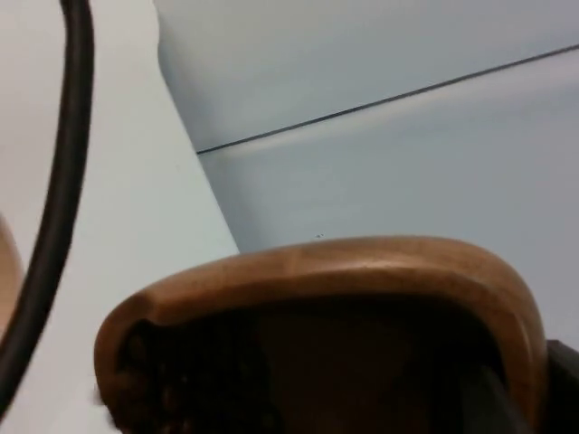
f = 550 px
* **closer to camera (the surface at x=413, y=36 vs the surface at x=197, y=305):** The surface at x=197, y=305.
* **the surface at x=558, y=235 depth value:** 452mm.
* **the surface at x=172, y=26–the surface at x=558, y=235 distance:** 381mm.
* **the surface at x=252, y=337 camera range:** 133mm.
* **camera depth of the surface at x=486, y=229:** 471mm.
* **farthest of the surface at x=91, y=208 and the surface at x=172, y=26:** The surface at x=172, y=26.
